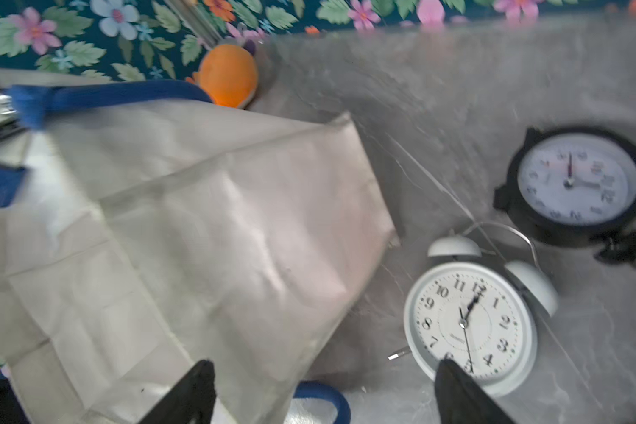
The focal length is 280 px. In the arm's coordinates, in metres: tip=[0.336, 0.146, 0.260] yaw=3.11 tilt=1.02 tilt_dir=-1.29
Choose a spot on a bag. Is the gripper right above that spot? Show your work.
Bag: pixel (178, 239)
Where the gripper would land: (423, 375)
Gap right in the picture ~ -0.090 m
Gap up in the picture ~ 0.062 m
Picture right, in the arm's axes = (cos(yaw), sin(yaw)) = (cos(3.11), sin(3.11)) = (-1.000, 0.032)
Picture up, in the arm's axes = (-sin(yaw), cos(yaw)) = (-0.032, -1.000)
Move = gap right * picture right + gap up * picture up = -0.090 * (-1.000, 0.032) + 0.062 * (-0.032, -1.000) = (0.088, -0.065) m
Goal = tip + move = (0.336, 0.146) + (0.088, -0.065) = (0.424, 0.081) m
Distance to move = sqrt(0.088**2 + (-0.065)**2) = 0.109 m
Lined up (within 0.02 m)? 0.109 >= 0.02, so no
